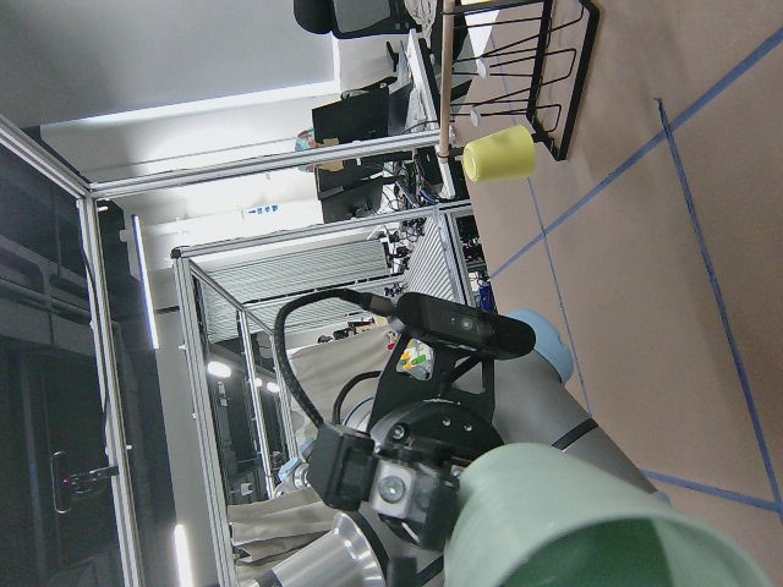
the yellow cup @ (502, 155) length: 9.9 centimeters
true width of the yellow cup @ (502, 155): 6.5 centimeters
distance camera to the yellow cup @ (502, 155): 78.9 centimeters
